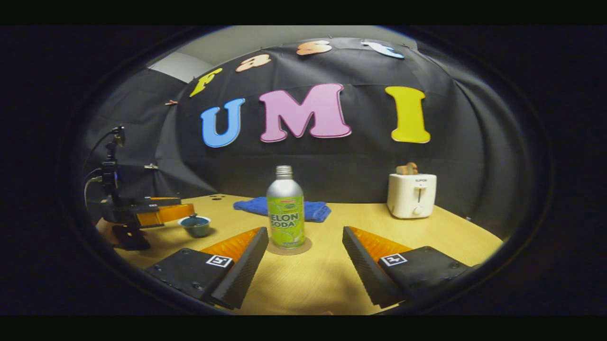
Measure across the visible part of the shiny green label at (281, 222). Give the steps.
True size ~ 6.6 cm
Endpoints: (269, 223), (304, 221)
Apparent size = sqrt((304 - 269)**2 + (223 - 221)**2) = 35 px
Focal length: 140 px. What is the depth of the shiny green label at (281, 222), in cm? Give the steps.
Depth = focal length * true size / apparent size = 140 * 6.6 / 35 = 26.4 cm
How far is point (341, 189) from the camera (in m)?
0.611
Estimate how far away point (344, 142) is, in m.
0.549
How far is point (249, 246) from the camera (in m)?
0.101
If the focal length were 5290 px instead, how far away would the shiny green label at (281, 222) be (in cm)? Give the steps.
Depth = focal length * true size / apparent size = 5290 * 6.6 / 35 = 997.5 cm
